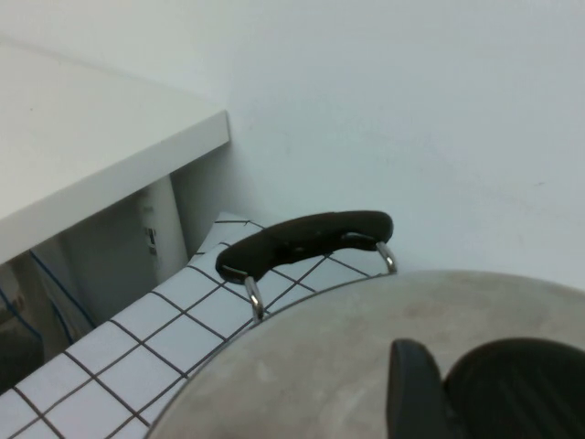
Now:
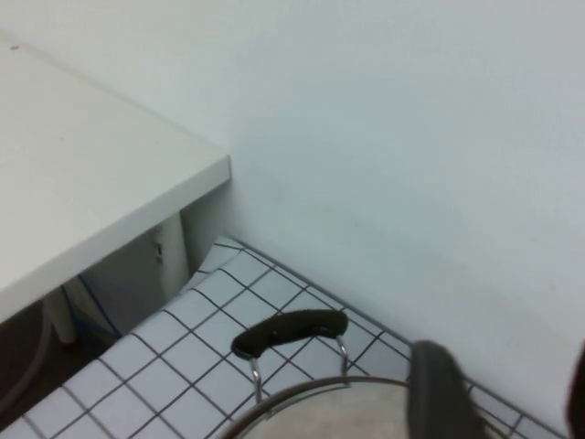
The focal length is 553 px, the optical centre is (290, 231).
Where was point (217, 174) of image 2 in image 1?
[214, 131]
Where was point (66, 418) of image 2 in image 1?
[12, 424]
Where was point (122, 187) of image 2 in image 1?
[95, 146]
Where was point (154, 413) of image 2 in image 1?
[132, 412]
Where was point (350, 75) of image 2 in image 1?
out of view
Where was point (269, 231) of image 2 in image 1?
[280, 200]
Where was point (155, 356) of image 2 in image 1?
[137, 342]
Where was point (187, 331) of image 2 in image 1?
[180, 313]
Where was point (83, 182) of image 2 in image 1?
[49, 144]
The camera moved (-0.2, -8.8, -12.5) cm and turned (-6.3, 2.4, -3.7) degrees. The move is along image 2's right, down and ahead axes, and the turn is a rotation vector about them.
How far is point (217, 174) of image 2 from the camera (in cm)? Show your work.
In image 1: (214, 131)
Lens distortion: small
Without the rotation = (214, 131) rotated by (6.3, -2.4, 3.7) degrees = (197, 60)
Shift in y = 60 − 174 = -114 px
Pixels from centre = 60 − 231 = -171 px
Depth = (focal length × move down − pixels from centre × move ahead) ÷ shift = (553 × (-8.8) − (-171) × (-12.5)) ÷ (-114) = (-4866.4 − 2137.5) ÷ (-114) = -7003.9 ÷ (-114) = 61.4 cm
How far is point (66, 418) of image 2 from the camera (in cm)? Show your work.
In image 1: (12, 424)
Lens distortion: small
Without the rotation = (12, 424) rotated by (6.3, -2.4, 3.7) degrees = (-19, 343)
Shift in x = -19 − 66 = -85 px
Pixels from centre = -19 − 290 = -309 px
Depth = (focal length × move right − pixels from centre × move ahead) ÷ shift = (553 × (-0.2) − (-309) × (-12.5)) ÷ (-85) = (-110.6 − 3862.5) ÷ (-85) = -3973.1 ÷ (-85) = 46.7 cm
